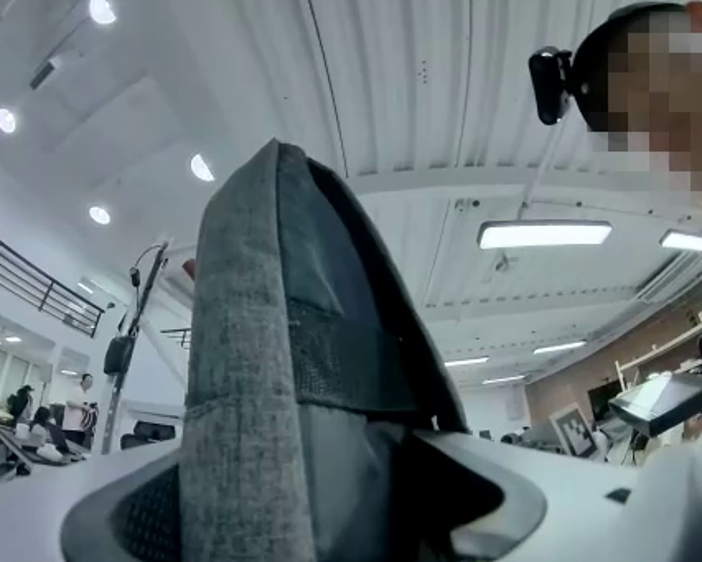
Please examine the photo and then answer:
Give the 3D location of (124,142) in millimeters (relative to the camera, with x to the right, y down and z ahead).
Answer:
(-1577, -1094, 1293)

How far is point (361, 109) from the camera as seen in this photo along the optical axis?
1239 millimetres

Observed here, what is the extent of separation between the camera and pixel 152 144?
137.6cm

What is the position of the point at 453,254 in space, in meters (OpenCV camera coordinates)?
(0.923, -0.249, 2.220)

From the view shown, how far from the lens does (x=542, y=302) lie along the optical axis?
2.917m

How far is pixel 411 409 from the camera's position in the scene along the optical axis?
0.100m

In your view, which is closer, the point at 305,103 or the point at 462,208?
the point at 305,103

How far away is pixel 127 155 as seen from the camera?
54.41 inches

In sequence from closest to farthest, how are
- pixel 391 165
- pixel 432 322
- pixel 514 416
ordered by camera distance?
pixel 391 165 < pixel 432 322 < pixel 514 416

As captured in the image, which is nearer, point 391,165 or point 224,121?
point 224,121

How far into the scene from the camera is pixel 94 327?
9.443ft

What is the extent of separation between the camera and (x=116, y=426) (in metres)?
0.368

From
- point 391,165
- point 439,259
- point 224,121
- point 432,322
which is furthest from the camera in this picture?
point 432,322

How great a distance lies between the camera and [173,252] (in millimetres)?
640

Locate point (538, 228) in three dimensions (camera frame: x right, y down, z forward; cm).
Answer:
(125.4, -38.3, 152.3)

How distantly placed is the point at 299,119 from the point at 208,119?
1.545 feet

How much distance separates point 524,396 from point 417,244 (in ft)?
15.519

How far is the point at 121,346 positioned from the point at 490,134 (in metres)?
1.947

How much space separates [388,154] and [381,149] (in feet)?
0.173

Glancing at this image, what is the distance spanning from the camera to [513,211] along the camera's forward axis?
5.915ft

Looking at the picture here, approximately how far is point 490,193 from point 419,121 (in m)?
0.617

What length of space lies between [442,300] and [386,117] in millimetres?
2126

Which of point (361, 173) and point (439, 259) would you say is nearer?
point (361, 173)
